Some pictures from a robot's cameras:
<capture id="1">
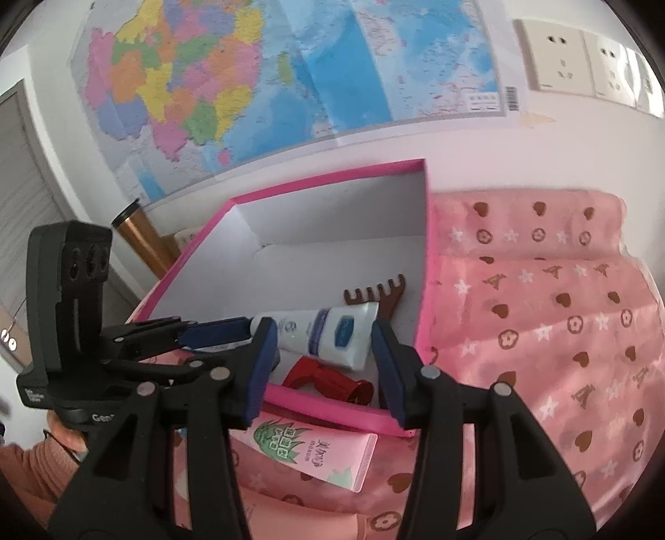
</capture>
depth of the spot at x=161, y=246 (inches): 19.4
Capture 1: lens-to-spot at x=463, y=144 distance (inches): 9.4
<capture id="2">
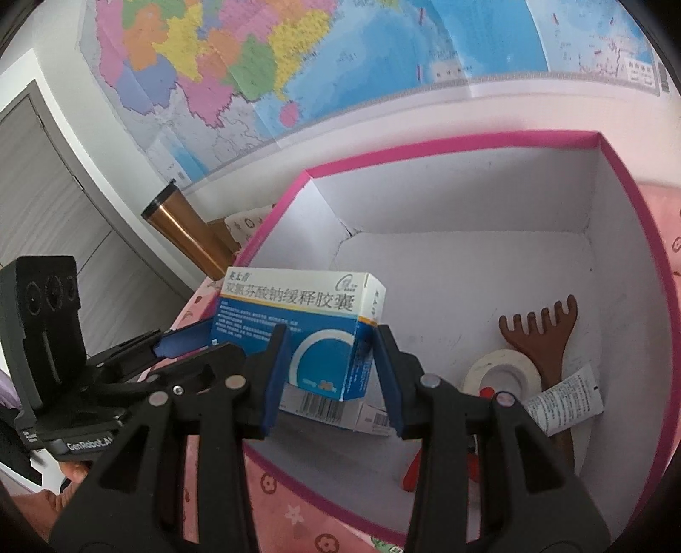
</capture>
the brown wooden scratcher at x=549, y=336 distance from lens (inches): 5.1
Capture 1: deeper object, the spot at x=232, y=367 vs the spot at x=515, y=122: spot at x=515, y=122
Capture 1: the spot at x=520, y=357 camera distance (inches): 6.3
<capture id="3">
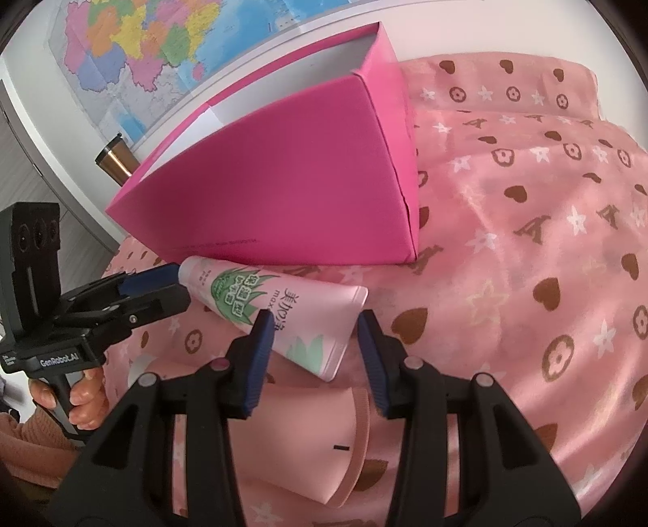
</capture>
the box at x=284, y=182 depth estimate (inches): 4.3
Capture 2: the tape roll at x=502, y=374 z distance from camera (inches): 5.6
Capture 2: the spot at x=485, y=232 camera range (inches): 8.9
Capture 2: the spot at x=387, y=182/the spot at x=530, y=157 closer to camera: spot at x=530, y=157
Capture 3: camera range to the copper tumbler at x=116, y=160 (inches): 14.9
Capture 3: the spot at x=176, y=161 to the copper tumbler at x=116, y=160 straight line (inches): 18.3
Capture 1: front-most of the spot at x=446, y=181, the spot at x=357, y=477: spot at x=357, y=477
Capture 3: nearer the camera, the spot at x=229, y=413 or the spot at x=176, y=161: spot at x=229, y=413
